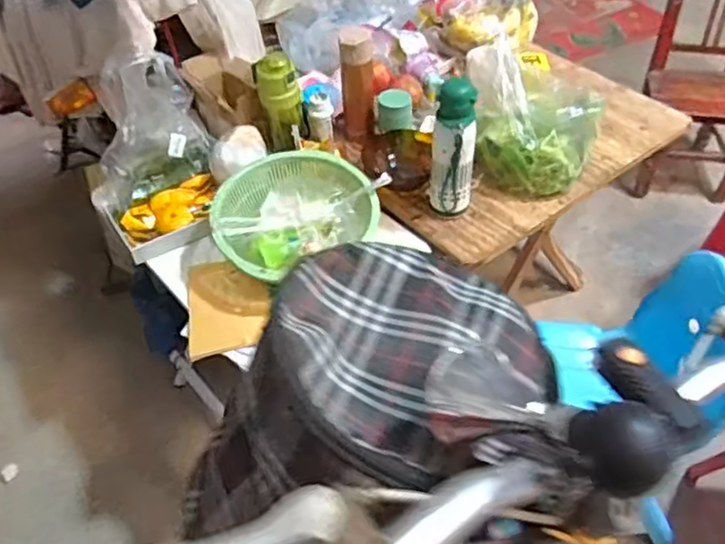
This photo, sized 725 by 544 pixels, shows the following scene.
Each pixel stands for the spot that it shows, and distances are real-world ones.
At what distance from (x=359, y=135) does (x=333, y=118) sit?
0.218ft

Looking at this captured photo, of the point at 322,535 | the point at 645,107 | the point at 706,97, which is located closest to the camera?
the point at 322,535

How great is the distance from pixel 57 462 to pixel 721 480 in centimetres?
137.4

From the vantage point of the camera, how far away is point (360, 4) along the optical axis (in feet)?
5.401

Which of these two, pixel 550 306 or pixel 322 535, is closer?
pixel 322 535

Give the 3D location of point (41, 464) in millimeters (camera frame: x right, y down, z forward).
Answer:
(-699, 420, 1458)

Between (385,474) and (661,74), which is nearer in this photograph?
(385,474)

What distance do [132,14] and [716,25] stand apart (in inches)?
63.40

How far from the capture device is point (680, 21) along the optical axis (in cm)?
193.0

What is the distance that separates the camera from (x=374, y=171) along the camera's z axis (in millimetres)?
1216

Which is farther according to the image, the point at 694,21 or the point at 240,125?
the point at 694,21

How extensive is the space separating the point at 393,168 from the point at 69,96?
0.655 meters

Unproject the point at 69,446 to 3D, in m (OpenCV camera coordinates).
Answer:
(-0.646, 0.384, 1.477)

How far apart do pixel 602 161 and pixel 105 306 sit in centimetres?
127.3

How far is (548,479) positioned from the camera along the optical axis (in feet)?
1.173

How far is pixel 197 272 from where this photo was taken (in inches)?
43.18

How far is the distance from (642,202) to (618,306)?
510 mm

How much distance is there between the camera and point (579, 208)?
6.766 ft

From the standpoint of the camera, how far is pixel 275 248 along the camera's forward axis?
1053 mm

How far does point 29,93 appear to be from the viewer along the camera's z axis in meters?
1.760

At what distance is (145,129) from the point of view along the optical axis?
115.9cm

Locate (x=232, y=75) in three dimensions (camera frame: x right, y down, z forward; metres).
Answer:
(-0.265, -0.400, 1.364)

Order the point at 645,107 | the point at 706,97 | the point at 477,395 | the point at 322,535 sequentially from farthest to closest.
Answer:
the point at 706,97 → the point at 645,107 → the point at 477,395 → the point at 322,535
